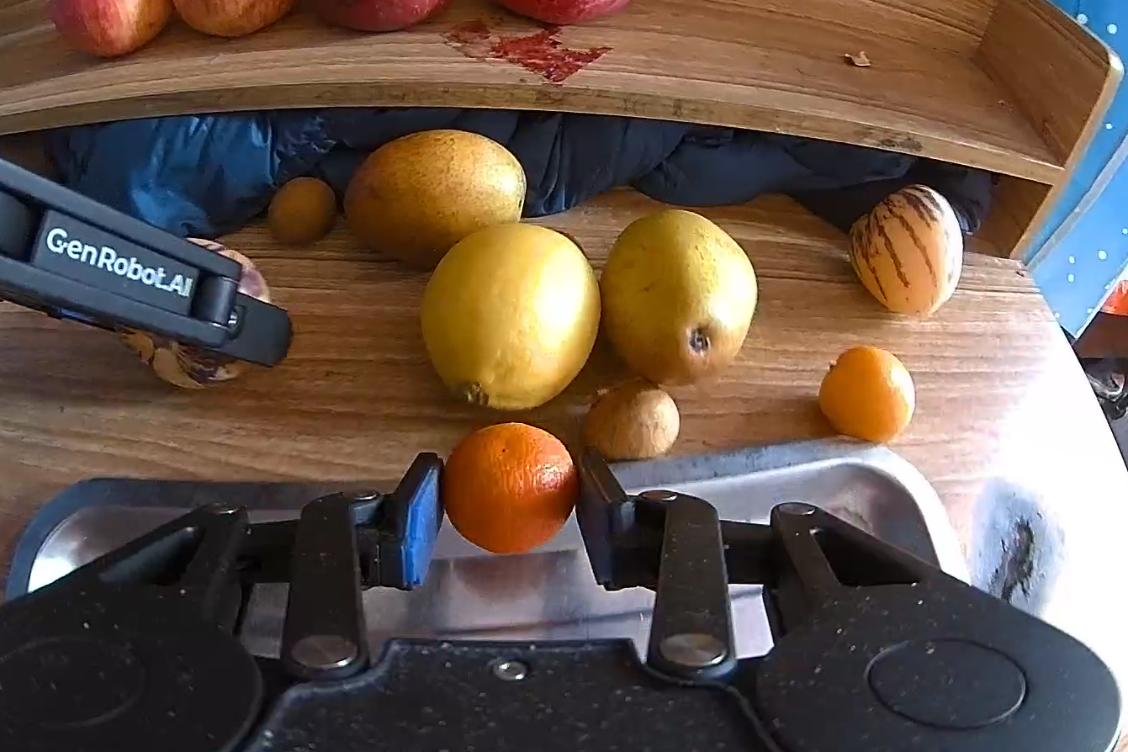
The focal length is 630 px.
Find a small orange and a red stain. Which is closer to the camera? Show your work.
Small orange: pixel (509, 480), depth ≈ 12.4 cm
Red stain: pixel (537, 51), depth ≈ 24.5 cm
Depths: 12.4 < 24.5
Answer: small orange
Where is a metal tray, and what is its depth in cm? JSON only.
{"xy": [542, 594], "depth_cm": 17.2}
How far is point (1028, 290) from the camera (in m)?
0.267
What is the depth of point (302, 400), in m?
0.214
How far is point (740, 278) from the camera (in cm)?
19.1
